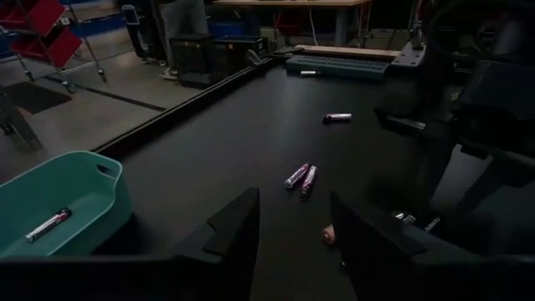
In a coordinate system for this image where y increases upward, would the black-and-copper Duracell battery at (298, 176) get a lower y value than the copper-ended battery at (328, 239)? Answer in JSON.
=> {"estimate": "no"}
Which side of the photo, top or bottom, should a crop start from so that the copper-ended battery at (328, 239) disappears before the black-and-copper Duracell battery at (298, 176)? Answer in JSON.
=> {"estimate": "bottom"}
